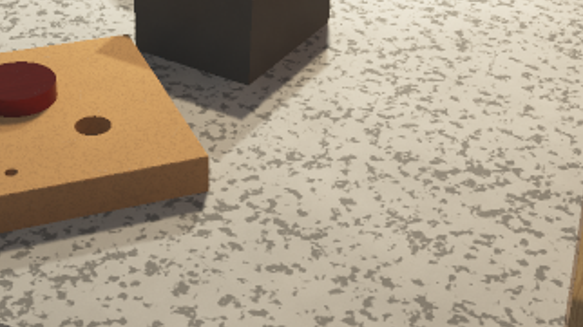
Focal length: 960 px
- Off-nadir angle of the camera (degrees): 56
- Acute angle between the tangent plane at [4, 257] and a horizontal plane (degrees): 0
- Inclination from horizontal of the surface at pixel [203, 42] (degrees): 90
